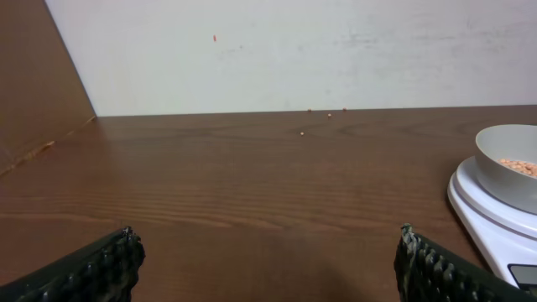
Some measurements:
1. From the wrist camera view, how far is the bowl at 506,142 from the fingertips (millimetres)? Roughly is fine.
Approximately 356 millimeters.
2. How far must the fingertips go to be at the scale at 500,226 (millimetres)? Roughly is fine.
Approximately 283 millimeters.
